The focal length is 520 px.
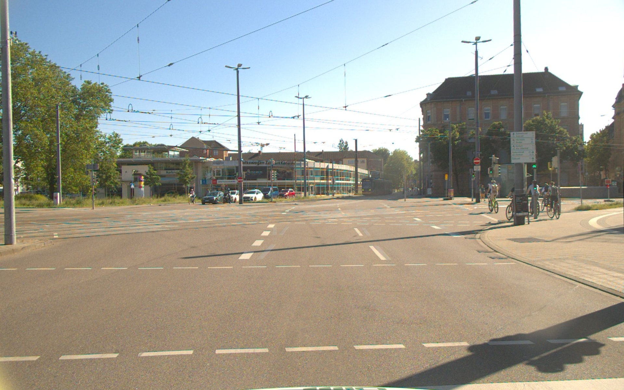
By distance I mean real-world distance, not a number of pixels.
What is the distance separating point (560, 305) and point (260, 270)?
217 inches

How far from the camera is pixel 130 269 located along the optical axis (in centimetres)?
1042

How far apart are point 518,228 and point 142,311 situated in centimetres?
1646

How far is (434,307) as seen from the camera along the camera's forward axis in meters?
6.95

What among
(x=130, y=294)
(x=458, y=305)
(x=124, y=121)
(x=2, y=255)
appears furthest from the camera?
(x=124, y=121)

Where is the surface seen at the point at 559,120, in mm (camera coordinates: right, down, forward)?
(35520, -9910, 76892)

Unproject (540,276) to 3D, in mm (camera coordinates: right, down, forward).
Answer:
(4174, 1502, 9787)

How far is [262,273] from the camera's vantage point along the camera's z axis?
390 inches

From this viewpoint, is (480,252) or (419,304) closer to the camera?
(419,304)

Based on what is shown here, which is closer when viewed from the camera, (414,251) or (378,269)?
(378,269)

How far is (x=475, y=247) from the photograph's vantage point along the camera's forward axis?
14.7 meters

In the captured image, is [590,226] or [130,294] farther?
[590,226]

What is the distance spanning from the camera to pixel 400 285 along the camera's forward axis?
870cm

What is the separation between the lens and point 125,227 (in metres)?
21.4

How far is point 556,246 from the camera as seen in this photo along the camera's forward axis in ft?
46.1

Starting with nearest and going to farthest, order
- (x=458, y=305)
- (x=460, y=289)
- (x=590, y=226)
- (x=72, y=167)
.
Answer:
1. (x=458, y=305)
2. (x=460, y=289)
3. (x=590, y=226)
4. (x=72, y=167)

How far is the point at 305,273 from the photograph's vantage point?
10087mm

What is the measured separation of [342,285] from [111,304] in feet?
11.7

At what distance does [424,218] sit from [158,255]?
16098mm

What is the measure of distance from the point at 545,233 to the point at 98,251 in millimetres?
13683

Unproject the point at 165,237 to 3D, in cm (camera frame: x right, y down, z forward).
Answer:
(-493, 141, 1712)

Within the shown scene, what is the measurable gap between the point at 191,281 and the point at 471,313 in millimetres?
4778

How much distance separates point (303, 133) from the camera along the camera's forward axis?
7659 cm
